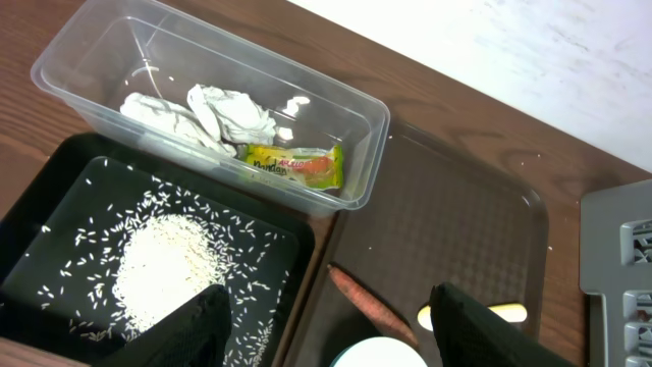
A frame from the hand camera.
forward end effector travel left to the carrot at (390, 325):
18.9 centimetres.
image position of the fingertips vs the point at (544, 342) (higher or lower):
Higher.
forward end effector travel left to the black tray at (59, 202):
22.1 centimetres.
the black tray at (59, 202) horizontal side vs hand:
Left.
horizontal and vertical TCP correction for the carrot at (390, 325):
Right by 7.0 centimetres / down by 23.1 centimetres.
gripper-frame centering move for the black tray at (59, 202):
Left by 27.5 centimetres / down by 9.2 centimetres.
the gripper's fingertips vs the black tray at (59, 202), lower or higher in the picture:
Lower.
